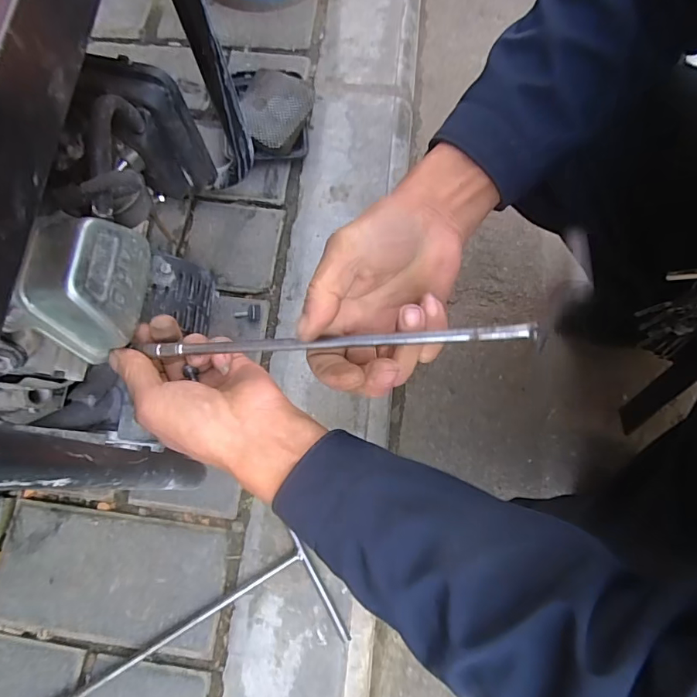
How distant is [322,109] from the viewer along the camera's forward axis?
24.66 inches

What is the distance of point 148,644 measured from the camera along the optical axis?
1.471 feet

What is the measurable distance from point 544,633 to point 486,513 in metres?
0.063

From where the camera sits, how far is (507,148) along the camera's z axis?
30.4 centimetres

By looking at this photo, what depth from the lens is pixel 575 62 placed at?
0.294m

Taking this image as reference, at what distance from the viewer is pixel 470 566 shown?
24.0cm

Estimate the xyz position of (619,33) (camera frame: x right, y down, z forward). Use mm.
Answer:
(174, -203, 296)

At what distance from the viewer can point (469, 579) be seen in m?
0.237

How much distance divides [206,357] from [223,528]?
0.239 metres

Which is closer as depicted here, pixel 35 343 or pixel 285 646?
pixel 35 343

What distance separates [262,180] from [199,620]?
1.657 feet

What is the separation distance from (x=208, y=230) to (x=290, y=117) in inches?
6.93

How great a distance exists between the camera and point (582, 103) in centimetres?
30.5

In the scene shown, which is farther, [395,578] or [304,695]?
[304,695]

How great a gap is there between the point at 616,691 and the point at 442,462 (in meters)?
0.482

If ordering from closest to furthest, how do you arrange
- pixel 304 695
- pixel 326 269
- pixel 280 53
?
pixel 326 269 → pixel 304 695 → pixel 280 53

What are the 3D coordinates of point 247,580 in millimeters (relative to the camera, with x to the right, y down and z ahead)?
(-101, 232, 462)

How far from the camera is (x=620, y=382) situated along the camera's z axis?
26.87 inches

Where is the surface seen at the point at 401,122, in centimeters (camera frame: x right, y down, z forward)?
(7.3, -31.2, 63.1)

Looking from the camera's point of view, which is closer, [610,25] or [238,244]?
[610,25]

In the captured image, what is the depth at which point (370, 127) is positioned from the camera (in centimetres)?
62.0

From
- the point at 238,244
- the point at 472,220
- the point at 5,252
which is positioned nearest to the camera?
the point at 5,252

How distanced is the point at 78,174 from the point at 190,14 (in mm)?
171
